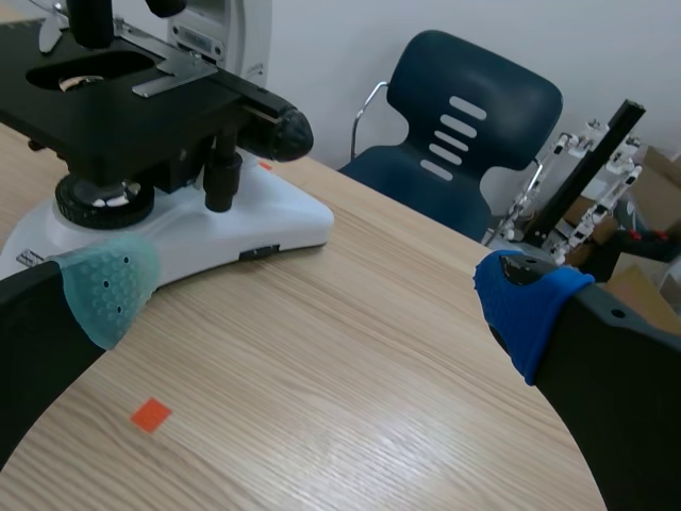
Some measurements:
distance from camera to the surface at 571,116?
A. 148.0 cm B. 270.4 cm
A.

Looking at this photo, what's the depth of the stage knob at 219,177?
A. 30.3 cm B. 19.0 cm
A.

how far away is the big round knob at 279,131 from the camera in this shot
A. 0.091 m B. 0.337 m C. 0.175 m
B.

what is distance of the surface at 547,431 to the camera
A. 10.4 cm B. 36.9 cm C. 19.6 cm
B.

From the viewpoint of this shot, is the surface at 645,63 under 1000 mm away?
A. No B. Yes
A.

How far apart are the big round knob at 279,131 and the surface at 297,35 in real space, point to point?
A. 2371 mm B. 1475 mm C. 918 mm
C.

